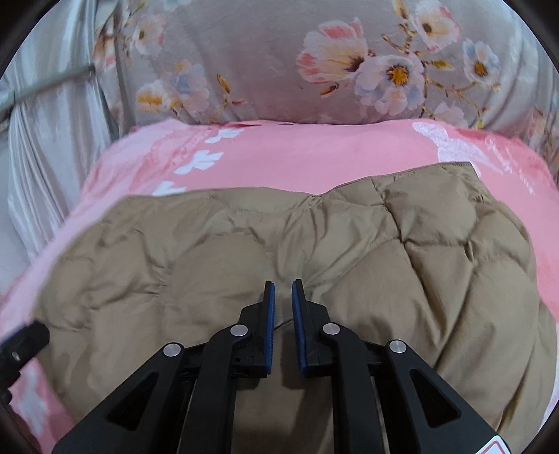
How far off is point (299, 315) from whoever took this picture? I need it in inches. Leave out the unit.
3
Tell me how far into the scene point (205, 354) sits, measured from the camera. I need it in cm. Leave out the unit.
6
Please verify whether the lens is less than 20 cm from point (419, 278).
yes
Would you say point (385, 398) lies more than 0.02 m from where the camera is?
yes
